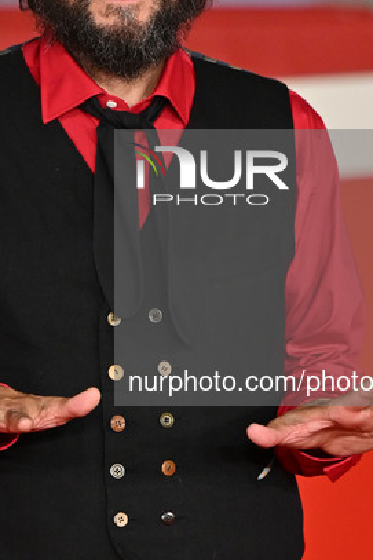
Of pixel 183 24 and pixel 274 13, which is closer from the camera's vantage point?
pixel 183 24

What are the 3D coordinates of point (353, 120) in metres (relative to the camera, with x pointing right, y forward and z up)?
(0.31, 5.38, 0.30)

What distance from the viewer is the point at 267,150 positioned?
3503 mm

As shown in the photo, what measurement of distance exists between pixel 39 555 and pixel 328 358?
0.44 metres

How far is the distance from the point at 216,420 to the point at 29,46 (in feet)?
1.87

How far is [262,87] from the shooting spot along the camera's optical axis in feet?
11.8

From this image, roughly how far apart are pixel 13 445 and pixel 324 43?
8.07 ft

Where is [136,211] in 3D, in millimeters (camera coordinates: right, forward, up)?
(-58, 3368, 81)

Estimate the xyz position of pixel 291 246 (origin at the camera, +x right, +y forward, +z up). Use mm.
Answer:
(127, 3480, 40)

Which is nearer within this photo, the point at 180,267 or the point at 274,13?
the point at 180,267

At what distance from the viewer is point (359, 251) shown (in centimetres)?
521

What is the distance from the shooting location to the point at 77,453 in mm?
3284

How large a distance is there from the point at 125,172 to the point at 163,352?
0.22 meters

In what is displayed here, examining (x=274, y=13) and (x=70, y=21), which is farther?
(x=274, y=13)

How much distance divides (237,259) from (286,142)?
0.60 feet

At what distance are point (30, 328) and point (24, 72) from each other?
0.39m

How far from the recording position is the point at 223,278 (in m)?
3.41

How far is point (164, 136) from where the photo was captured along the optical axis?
347 centimetres

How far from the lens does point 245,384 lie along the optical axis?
3.40 metres

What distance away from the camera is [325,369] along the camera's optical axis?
3368mm

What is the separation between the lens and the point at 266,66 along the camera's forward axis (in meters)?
5.57
